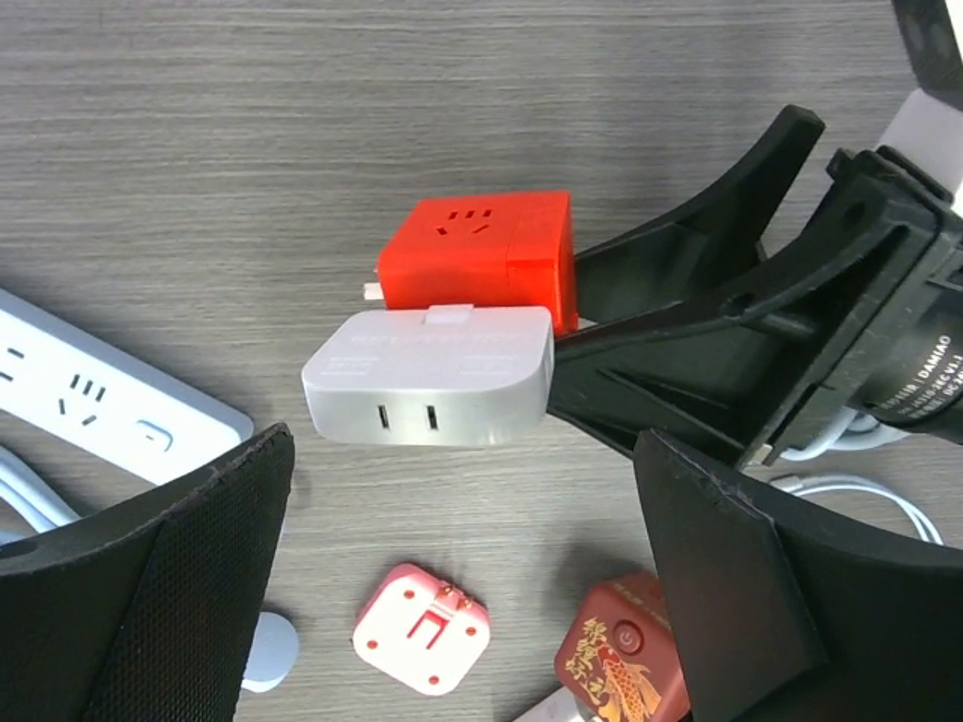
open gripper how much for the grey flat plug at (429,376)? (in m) I'd estimate 0.064 m.
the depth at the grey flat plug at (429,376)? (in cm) Depth: 14.5 cm.
